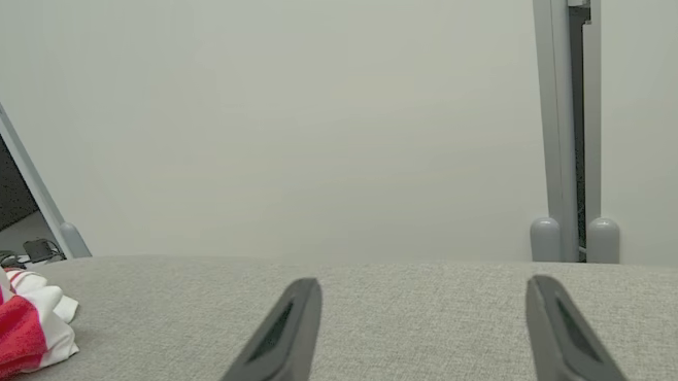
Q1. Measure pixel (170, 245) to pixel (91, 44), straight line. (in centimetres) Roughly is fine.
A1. About 36cm

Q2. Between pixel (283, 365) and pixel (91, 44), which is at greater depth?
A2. Pixel (91, 44)

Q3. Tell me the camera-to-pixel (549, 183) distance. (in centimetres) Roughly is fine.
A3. About 59cm

